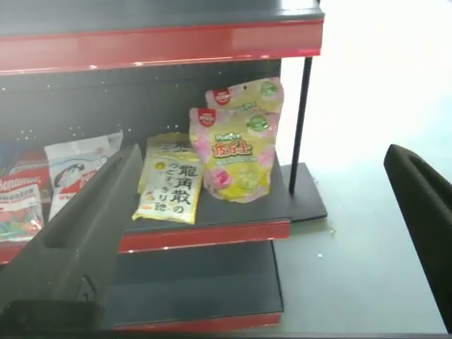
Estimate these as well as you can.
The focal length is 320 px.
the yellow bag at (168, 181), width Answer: 11.8 centimetres
